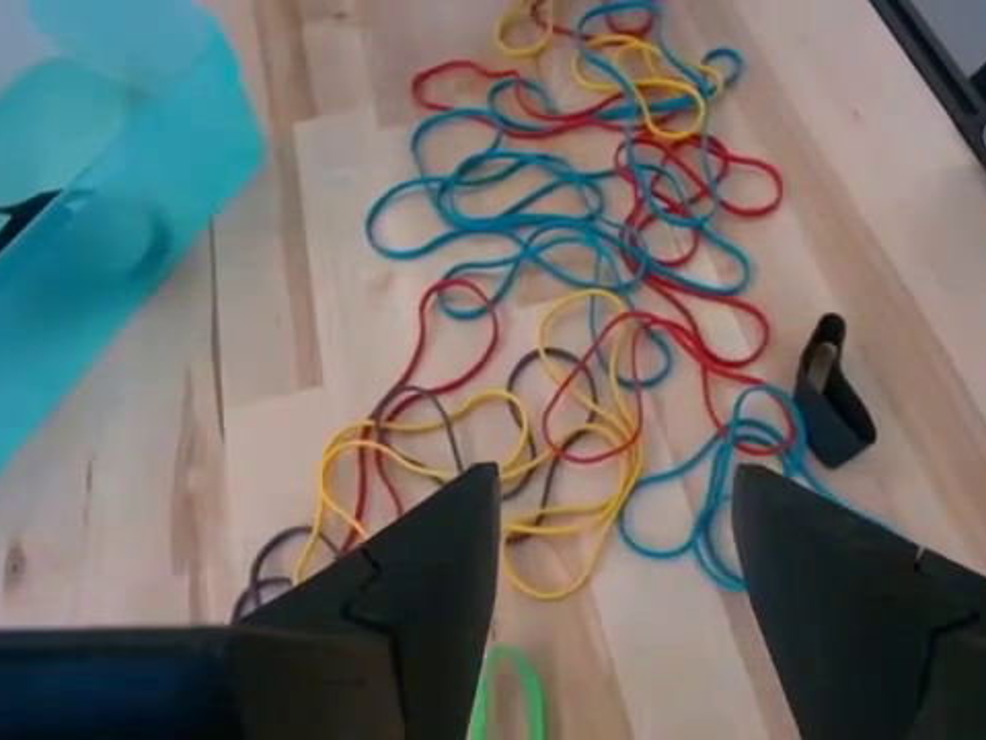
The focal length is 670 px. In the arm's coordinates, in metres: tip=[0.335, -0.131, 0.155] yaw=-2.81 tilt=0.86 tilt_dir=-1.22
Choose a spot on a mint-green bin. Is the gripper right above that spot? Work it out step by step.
Mint-green bin: pixel (74, 274)
Spot straight below the gripper: (597, 631)
Error right in the image ~ -0.206 m
Error up in the image ~ 0.129 m
Image right, in the arm's axes = (cos(yaw), sin(yaw)) = (cos(-2.81), sin(-2.81)) = (-0.946, -0.326)
Image up, in the arm's axes = (-sin(yaw), cos(yaw)) = (0.326, -0.946)
Move = error right * image right + error up * image up = -0.206 * (-0.946, -0.326) + 0.129 * (0.326, -0.946) = (0.237, -0.055) m
New position = tip + move = (0.335, -0.131) + (0.237, -0.055) = (0.572, -0.186) m
Length of the move = sqrt(0.237**2 + (-0.055)**2) = 0.243 m
Lined up (within 0.02 m)? 0.243 >= 0.02, so no
